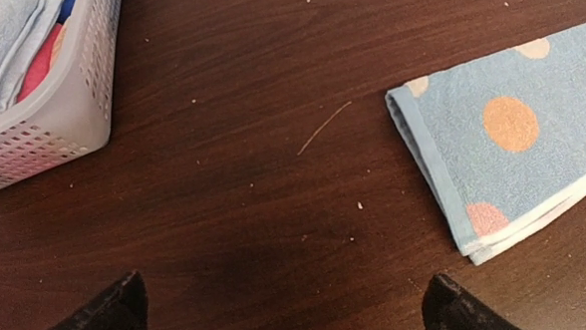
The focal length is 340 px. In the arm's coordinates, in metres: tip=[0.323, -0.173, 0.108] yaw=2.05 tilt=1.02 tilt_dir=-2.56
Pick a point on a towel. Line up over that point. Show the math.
Towel: at (495, 129)
Where the gripper would land: (311, 309)
Offset right in the picture ≈ 0.132 m
Offset up in the picture ≈ 0.100 m
Picture right, in the arm's axes = (cos(yaw), sin(yaw)) = (cos(2.05), sin(2.05)) = (-0.461, 0.887)
Picture up, in the arm's axes = (-sin(yaw), cos(yaw)) = (-0.887, -0.461)
Move = offset right * picture right + offset up * picture up = 0.132 * (-0.461, 0.887) + 0.100 * (-0.887, -0.461) = (-0.150, 0.071) m
Target = tip + move = (0.323, -0.173) + (-0.150, 0.071) = (0.173, -0.102) m
Length of the move = sqrt((-0.150)^2 + 0.071^2) = 0.166 m
Already lined up (within 0.02 m)? 0.166 >= 0.02, so no
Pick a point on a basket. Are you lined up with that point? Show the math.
Basket: at (61, 124)
Where the gripper would land: (311, 309)
Offset right in the picture ≈ -0.160 m
Offset up in the picture ≈ 0.100 m
Picture right, in the arm's axes = (cos(yaw), sin(yaw)) = (cos(2.05), sin(2.05)) = (-0.461, 0.887)
Picture up, in the arm's axes = (-sin(yaw), cos(yaw)) = (-0.887, -0.461)
Move = offset right * picture right + offset up * picture up = -0.160 * (-0.461, 0.887) + 0.100 * (-0.887, -0.461) = (-0.015, -0.188) m
Target = tip + move = (0.323, -0.173) + (-0.015, -0.188) = (0.308, -0.361) m
Length of the move = sqrt((-0.015)^2 + (-0.188)^2) = 0.189 m
Lined up (within 0.02 m)? 0.189 >= 0.02, so no
